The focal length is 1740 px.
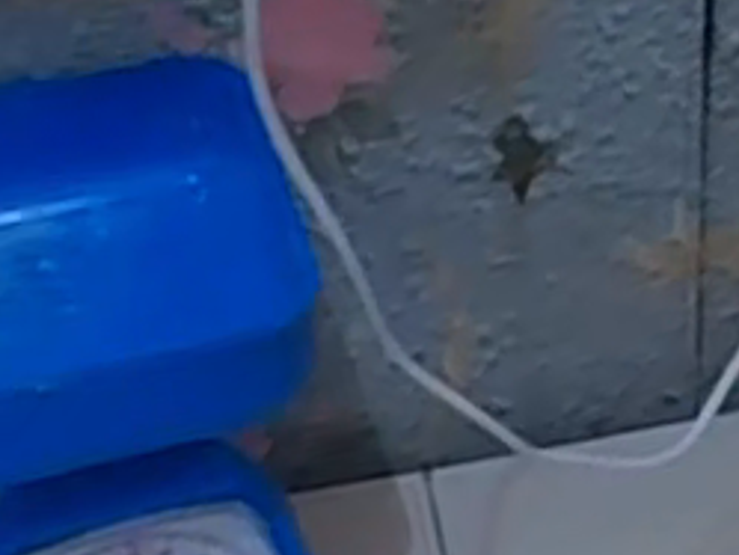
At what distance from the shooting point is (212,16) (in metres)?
0.601

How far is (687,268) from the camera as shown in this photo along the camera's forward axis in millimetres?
720

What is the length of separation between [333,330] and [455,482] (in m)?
0.083

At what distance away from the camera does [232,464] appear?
0.589 metres

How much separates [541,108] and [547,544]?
0.578 feet

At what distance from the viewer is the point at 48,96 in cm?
61.6

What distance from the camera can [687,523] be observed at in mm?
706

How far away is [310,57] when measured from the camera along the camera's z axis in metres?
0.603

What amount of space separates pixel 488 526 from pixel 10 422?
0.249 meters

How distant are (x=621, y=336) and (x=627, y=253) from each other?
4.7 cm

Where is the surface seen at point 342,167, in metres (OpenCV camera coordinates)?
(-0.009, -0.040, 0.645)

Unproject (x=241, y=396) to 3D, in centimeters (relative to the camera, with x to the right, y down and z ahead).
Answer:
(-3.8, 3.6, 52.9)

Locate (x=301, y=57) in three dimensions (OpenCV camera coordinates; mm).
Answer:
(-23, -75, 603)

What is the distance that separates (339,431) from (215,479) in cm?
16.6

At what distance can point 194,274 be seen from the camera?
1.963 ft

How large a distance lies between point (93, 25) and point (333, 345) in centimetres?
17.3

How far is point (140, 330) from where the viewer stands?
0.589m

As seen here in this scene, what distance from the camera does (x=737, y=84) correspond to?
668mm
